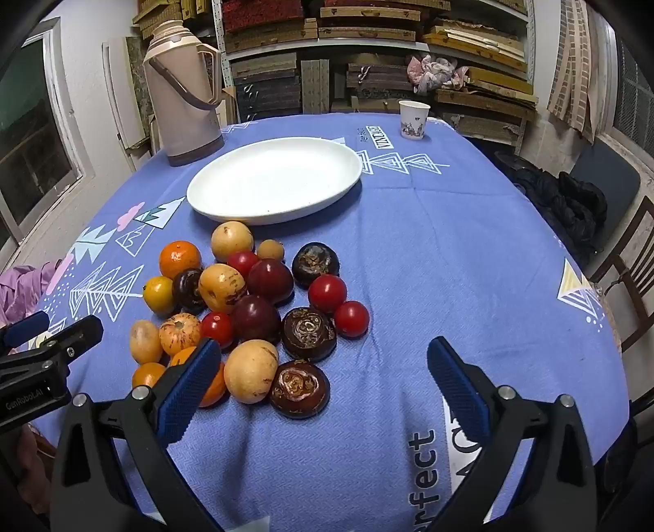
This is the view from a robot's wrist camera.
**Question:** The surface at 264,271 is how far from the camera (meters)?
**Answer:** 0.205m

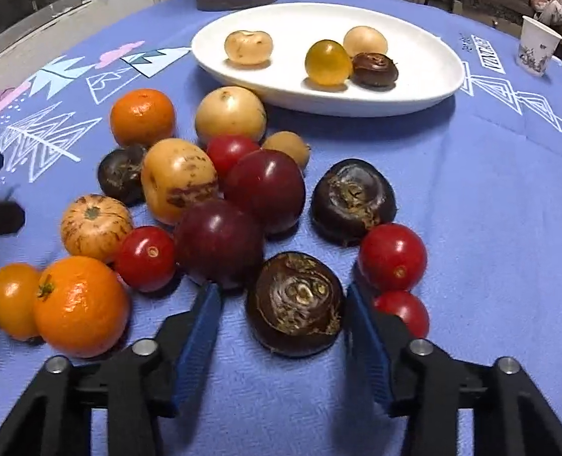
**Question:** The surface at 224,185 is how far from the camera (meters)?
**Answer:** 0.150m

